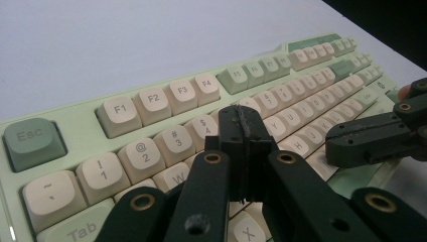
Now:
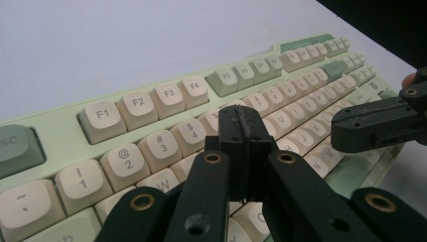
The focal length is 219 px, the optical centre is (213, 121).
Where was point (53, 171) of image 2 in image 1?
[75, 163]
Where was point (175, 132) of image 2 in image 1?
[189, 128]
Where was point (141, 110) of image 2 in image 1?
[156, 106]
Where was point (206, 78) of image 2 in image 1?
[217, 75]
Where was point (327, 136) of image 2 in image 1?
hidden
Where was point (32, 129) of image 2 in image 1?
[54, 123]
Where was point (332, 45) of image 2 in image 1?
[340, 45]
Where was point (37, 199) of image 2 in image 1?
[62, 188]
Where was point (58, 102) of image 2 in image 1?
[74, 98]
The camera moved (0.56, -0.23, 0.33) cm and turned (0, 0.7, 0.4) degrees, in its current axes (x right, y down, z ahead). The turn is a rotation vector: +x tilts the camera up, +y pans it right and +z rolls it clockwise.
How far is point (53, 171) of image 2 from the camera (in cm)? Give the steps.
Match in image 1: (75, 163)
Lens distortion: small
With the camera's turn undone = (75, 163) rotated by (0, -0.7, -0.4) degrees = (72, 164)
Disparity in x = 72 - 53 = 19 px
Pixels from centre = 72 - 213 = -141 px
Depth = (focal length × move right - pixels from centre × move ahead) / disparity = (219 × 0.56 - (-141) × 0.33) / 19 = (122.64 - (-46.53)) / 19 = 169.17 / 19 = 8.9 cm
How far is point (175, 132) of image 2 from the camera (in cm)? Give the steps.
Match in image 1: (189, 128)
Lens distortion: small
With the camera's turn undone = (189, 128) rotated by (0, -0.7, -0.4) degrees = (186, 128)
Disparity in x = 186 - 175 = 11 px
Pixels from centre = 186 - 213 = -27 px
Depth = (focal length × move right - pixels from centre × move ahead) / disparity = (219 × 0.56 - (-27) × 0.33) / 11 = (122.64 - (-8.91)) / 11 = 131.55 / 11 = 12.0 cm
